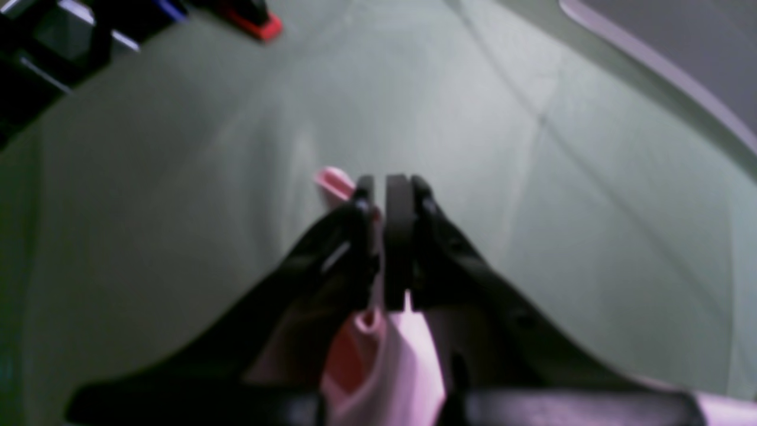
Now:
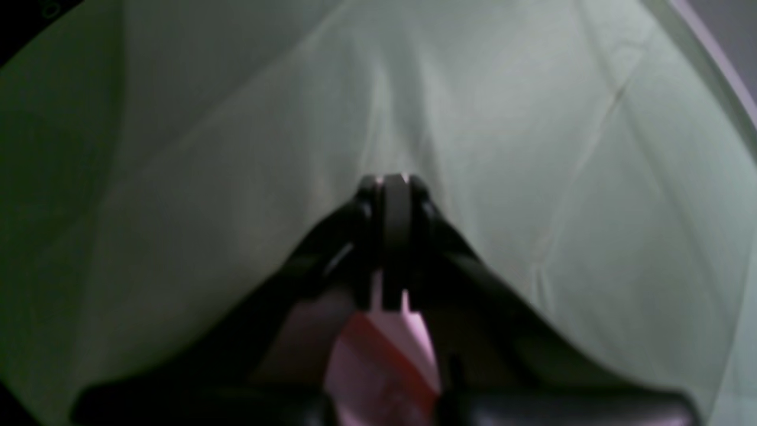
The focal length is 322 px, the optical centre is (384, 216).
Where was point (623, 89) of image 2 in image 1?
[545, 115]
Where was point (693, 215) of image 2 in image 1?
[648, 217]
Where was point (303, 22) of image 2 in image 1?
[221, 119]
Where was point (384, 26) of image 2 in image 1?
[300, 108]
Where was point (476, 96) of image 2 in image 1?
[398, 150]
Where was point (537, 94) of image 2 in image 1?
[459, 136]
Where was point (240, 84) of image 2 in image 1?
[160, 187]
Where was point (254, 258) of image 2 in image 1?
hidden
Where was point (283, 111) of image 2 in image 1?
[204, 203]
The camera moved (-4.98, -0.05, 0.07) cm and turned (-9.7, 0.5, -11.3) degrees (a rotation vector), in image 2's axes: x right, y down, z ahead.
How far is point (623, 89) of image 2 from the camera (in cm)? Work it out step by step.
Match in image 1: (545, 115)
Lens distortion: small
Without the rotation = (545, 115) rotated by (9.7, -0.5, 11.3) degrees = (574, 89)
Disparity in x = 574 − 623 = -49 px
Pixels from centre = 574 − 384 = 190 px
Depth = (focal length × move right − pixels from centre × move ahead) / disparity = (322 × (-4.98) − 190 × 0.07) / (-49) = (-1603.56 − 13.3) / (-49) = -1616.86 / (-49) = 33.0 cm
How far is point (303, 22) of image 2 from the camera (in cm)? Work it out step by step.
Match in image 1: (221, 119)
Lens distortion: small
Without the rotation = (221, 119) rotated by (9.7, -0.5, 11.3) degrees = (234, 21)
Disparity in x = 234 − 303 = -69 px
Pixels from centre = 234 − 384 = -150 px
Depth = (focal length × move right − pixels from centre × move ahead) / disparity = (322 × (-4.98) − (-150) × 0.07) / (-69) = (-1603.56 − (-10.5)) / (-69) = -1593.06 / (-69) = 23.1 cm
